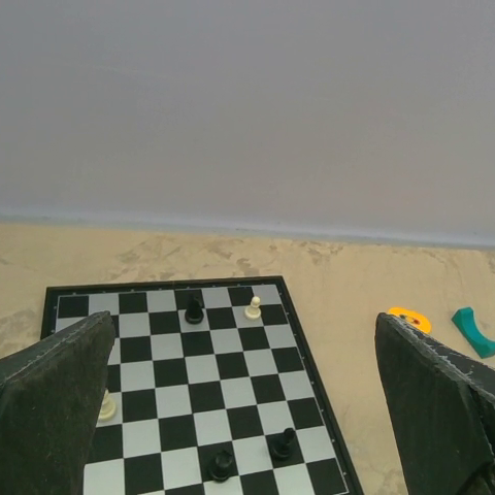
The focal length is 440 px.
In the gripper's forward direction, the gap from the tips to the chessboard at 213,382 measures 14.3 cm.
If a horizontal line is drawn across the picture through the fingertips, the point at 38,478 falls below it.
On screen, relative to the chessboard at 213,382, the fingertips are higher.
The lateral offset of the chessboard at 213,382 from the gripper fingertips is 5.3 cm left.
